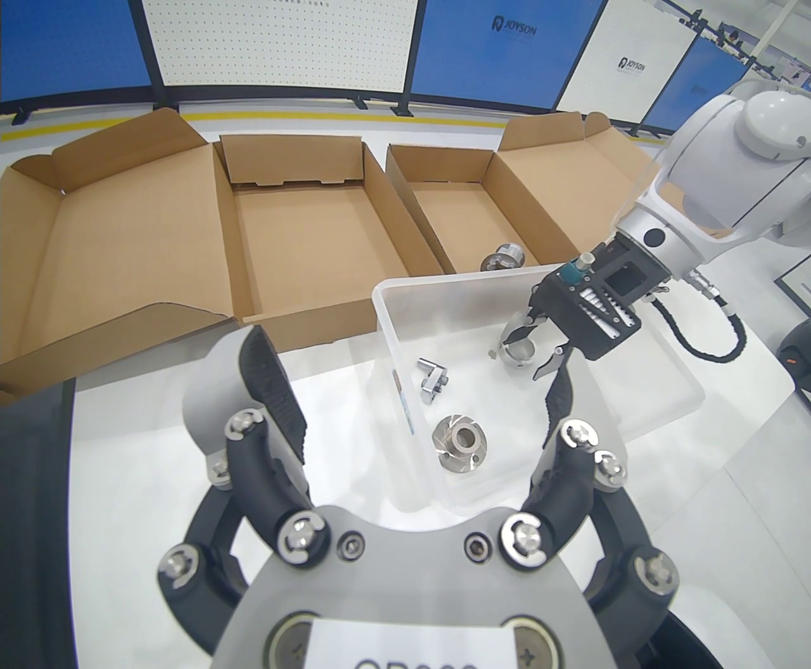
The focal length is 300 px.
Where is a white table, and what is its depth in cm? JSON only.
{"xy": [114, 474], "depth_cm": 24.6}
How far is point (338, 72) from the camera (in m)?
1.658
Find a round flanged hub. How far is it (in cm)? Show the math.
Position in the image: (459, 443)
Opposite edges: (451, 415), (469, 471)
Apparent size = sqrt((469 - 451)^2 + (471 - 415)^2) = 59 px
Real size ≈ 5.6 cm
Depth = focal length * real size / apparent size = 300 * 5.6 / 59 = 28.5 cm
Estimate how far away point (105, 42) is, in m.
1.194
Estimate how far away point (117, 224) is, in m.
0.326
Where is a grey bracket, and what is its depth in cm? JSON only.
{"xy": [431, 380], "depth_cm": 33.4}
